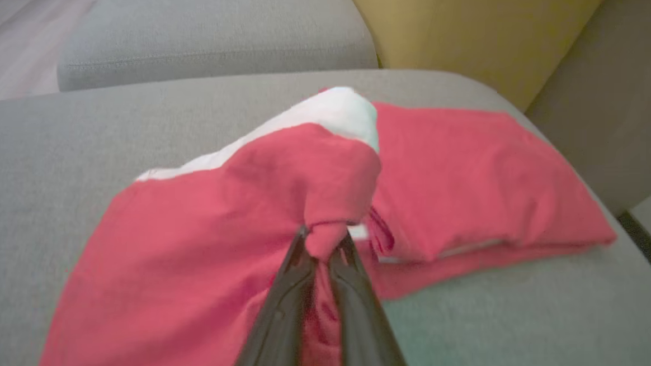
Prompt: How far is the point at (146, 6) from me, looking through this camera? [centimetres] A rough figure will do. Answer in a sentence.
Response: The point at (146, 6) is at a depth of 49 cm.

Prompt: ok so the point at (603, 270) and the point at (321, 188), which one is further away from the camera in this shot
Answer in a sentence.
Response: Of the point at (603, 270) and the point at (321, 188), the more distant from the viewpoint is the point at (603, 270).

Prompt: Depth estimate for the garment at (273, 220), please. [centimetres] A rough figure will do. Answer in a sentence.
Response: The distance from the camera to the garment at (273, 220) is 11 cm.

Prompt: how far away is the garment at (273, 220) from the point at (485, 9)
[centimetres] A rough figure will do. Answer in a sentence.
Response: In the real scene, the point at (485, 9) and the garment at (273, 220) are separated by 48 cm, point to point.

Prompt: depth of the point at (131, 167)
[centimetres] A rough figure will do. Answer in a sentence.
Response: The point at (131, 167) lies at roughly 21 cm from the camera.

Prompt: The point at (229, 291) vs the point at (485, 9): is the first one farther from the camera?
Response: No.

